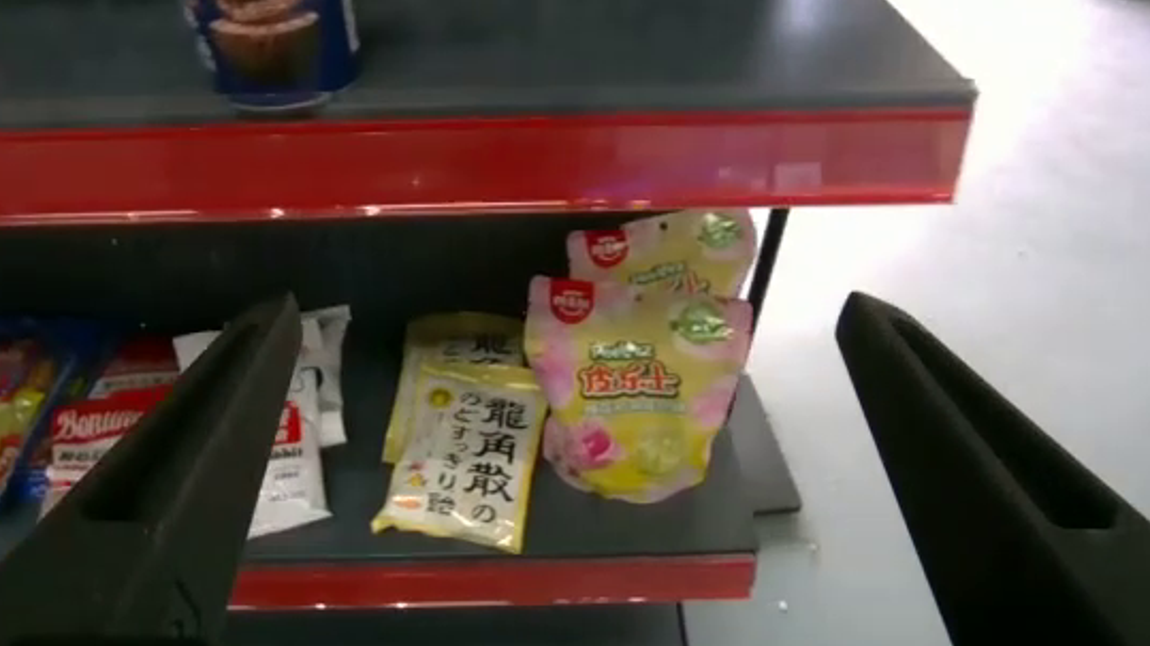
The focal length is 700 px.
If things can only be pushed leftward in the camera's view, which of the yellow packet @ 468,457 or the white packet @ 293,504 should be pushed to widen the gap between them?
the white packet
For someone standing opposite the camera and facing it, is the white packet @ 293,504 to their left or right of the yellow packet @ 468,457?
right
